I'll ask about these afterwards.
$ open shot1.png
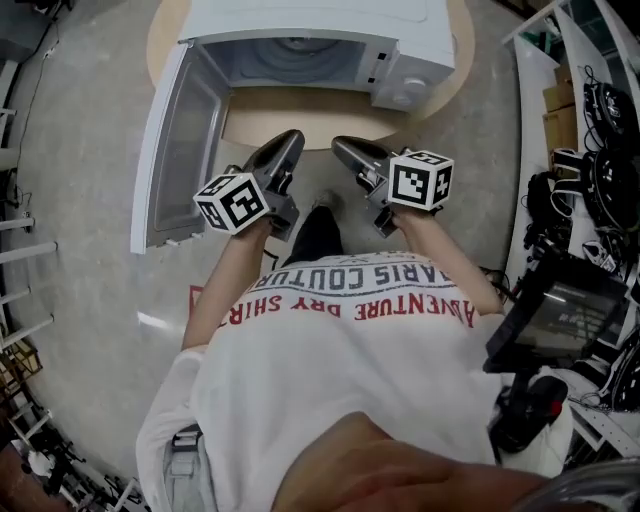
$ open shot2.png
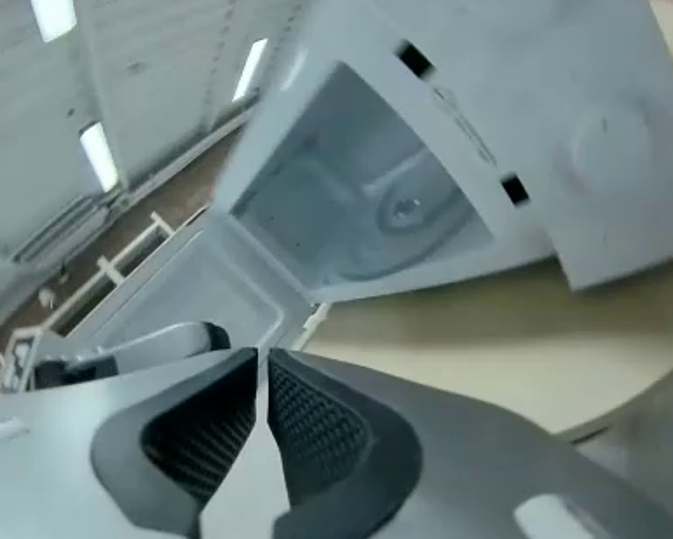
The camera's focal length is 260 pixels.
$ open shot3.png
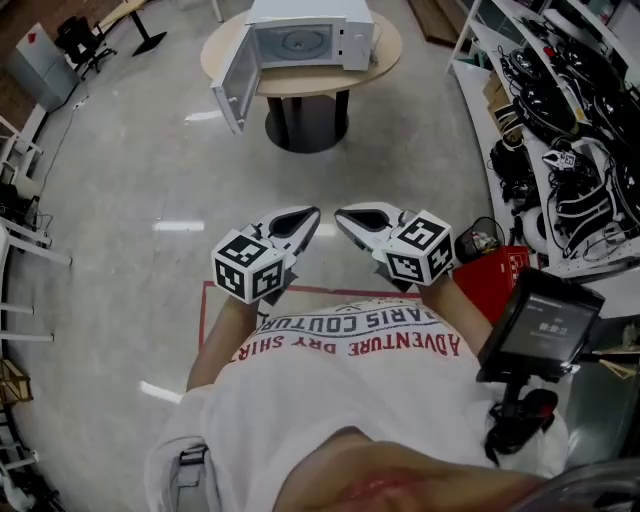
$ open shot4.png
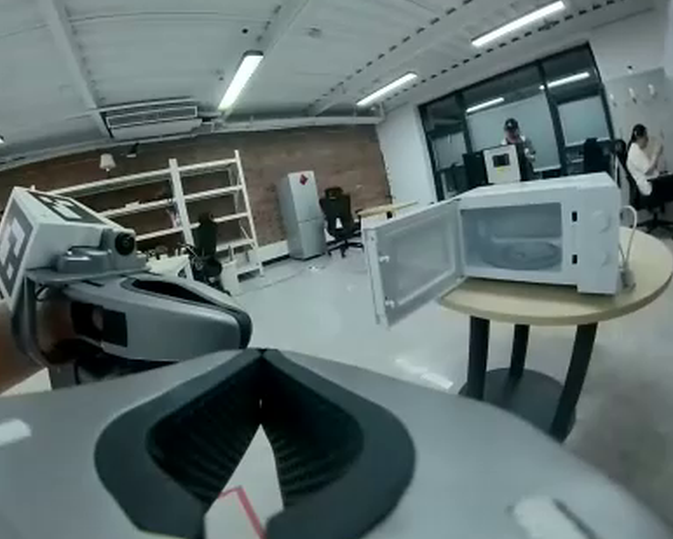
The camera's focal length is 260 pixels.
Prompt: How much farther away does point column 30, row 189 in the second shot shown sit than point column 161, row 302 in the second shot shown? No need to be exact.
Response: 128 centimetres

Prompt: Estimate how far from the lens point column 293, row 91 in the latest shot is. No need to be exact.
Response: 408 centimetres

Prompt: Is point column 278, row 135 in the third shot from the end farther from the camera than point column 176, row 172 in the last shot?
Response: No

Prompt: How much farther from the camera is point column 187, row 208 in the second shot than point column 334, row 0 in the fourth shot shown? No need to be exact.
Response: 219 centimetres

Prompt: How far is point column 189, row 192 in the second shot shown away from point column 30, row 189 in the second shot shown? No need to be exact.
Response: 270 centimetres

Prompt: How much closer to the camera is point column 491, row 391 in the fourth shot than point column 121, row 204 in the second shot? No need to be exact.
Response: 188 centimetres

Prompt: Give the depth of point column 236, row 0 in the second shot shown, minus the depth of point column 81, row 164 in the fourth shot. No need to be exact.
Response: -64 centimetres

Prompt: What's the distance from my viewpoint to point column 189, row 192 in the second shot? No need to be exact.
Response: 413 centimetres

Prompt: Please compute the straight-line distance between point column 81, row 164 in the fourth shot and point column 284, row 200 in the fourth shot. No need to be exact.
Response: 373 centimetres

